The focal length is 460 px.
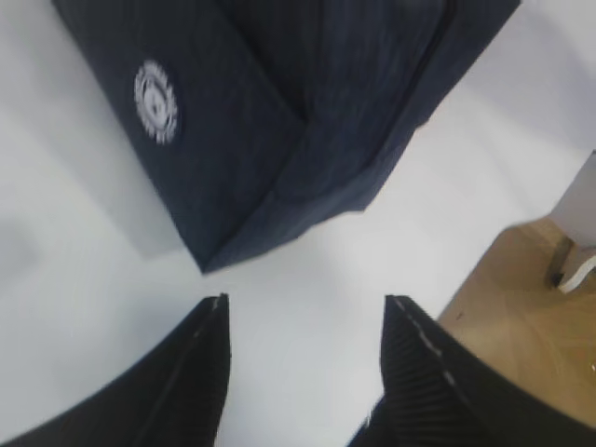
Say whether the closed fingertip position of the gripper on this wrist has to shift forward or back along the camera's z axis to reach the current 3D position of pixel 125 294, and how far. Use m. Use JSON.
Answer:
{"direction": "forward", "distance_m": 0.130}

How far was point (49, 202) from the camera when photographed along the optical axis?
0.830ft

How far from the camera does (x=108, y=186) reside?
264 millimetres

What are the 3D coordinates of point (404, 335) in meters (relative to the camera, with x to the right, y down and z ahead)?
(0.023, 0.027, 0.097)

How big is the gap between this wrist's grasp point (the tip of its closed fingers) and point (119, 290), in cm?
16.4

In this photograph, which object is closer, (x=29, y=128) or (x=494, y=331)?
(x=29, y=128)

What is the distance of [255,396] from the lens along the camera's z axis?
255 mm

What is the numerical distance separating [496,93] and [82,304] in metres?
0.34

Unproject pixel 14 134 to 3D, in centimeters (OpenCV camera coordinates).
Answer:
(-15.8, -4.1, 25.8)

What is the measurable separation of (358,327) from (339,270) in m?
0.04

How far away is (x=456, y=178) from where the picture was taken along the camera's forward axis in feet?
1.11

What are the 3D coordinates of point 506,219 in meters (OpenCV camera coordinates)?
(0.154, 0.008, 0.342)

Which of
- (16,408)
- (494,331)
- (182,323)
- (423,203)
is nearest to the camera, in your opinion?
(182,323)

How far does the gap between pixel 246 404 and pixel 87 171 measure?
158 mm

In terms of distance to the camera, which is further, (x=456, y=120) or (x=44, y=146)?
(x=456, y=120)

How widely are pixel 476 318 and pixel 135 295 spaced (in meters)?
1.11

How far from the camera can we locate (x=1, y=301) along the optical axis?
0.767 ft

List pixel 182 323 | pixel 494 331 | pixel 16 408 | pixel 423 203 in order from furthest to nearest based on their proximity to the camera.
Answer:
pixel 494 331, pixel 423 203, pixel 16 408, pixel 182 323

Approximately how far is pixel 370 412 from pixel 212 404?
0.642 feet

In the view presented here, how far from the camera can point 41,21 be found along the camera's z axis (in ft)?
0.91

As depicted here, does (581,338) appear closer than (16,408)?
No

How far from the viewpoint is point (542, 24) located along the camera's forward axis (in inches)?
16.37

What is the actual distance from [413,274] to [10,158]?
25.0cm

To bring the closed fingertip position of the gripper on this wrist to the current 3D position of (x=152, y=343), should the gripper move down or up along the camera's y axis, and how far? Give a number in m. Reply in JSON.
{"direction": "down", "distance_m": 0.041}

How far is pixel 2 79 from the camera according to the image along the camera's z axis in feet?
0.87

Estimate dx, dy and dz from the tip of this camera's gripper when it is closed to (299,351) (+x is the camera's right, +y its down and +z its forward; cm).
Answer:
(-0.2, 5.2, 14.8)

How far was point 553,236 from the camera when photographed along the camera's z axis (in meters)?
1.35
